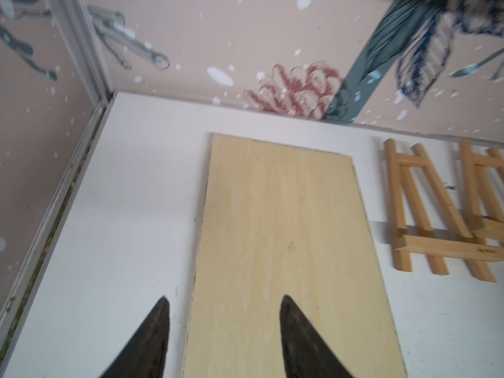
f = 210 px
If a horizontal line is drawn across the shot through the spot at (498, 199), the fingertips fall below it.
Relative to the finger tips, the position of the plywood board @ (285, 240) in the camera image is higher.
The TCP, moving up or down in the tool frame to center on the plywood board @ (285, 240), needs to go 14.4 cm down.
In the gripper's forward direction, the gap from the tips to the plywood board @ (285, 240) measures 20.8 cm.
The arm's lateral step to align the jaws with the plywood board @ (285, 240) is 10.0 cm right.
